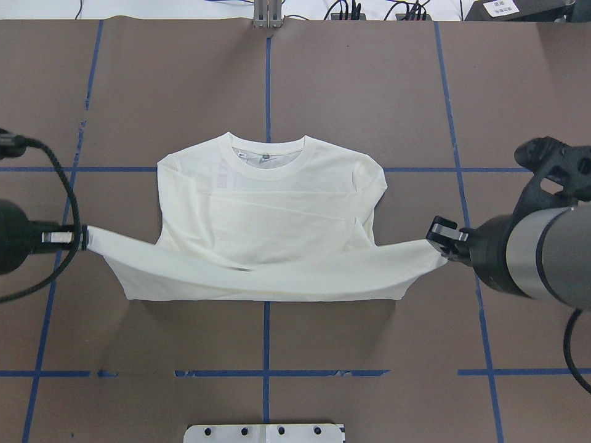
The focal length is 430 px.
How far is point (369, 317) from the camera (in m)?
0.791
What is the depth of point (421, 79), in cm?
98.4
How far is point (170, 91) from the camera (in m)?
0.972
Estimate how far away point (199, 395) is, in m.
0.742
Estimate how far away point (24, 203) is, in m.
0.862
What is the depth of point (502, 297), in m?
0.812
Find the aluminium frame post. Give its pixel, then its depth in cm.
(267, 14), 99.1 cm
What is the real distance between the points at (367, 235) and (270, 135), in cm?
30.3
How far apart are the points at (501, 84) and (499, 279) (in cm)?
78.3
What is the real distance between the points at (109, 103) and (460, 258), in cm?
80.4
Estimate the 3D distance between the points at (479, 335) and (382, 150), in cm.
41.0
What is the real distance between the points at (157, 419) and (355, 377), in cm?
34.8
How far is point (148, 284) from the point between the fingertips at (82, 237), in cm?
19.1
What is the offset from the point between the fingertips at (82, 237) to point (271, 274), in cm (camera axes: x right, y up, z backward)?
23.2, -6.0, -11.0
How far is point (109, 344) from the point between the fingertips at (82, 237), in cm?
31.3
